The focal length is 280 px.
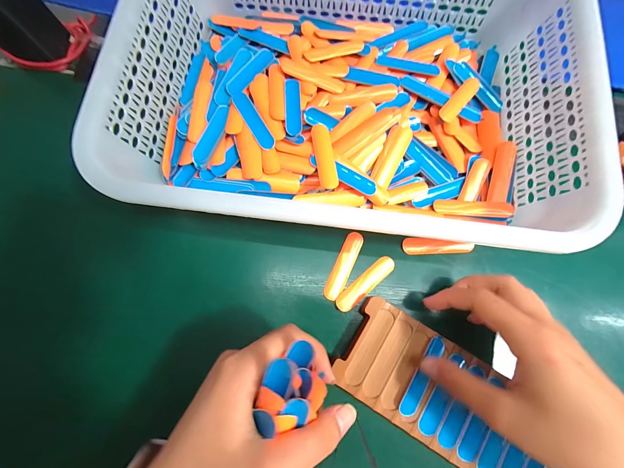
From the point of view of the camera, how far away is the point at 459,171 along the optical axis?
26.5cm

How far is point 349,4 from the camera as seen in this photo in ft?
0.935

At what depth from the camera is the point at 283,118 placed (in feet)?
0.848

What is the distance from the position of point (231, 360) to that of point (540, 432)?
0.554ft

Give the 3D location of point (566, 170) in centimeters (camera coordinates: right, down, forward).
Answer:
(19.0, -4.7, 21.2)

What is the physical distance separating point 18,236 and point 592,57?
0.594m

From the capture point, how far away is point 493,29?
11.21 inches

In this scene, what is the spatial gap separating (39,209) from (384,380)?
0.463 meters

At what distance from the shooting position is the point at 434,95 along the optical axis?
0.273m

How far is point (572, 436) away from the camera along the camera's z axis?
142mm

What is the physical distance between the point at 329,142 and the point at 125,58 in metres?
0.168

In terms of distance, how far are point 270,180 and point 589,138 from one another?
0.237m

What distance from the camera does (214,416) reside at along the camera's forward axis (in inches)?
5.79

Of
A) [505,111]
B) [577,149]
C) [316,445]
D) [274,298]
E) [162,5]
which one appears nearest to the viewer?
[316,445]

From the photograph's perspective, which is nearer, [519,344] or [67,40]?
[519,344]

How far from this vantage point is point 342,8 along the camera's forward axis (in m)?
0.289

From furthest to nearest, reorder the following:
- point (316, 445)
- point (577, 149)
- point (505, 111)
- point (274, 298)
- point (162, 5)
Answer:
point (274, 298) > point (505, 111) > point (162, 5) > point (577, 149) > point (316, 445)

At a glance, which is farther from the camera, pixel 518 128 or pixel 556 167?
pixel 518 128

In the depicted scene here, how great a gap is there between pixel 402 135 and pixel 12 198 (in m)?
0.449

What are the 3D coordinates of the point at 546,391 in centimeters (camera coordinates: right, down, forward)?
(12.5, 8.4, 15.2)

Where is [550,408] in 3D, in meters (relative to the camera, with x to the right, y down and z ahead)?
(0.125, 0.091, 0.149)

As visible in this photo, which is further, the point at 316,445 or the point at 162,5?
the point at 162,5

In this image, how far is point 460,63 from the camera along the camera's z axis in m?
0.278
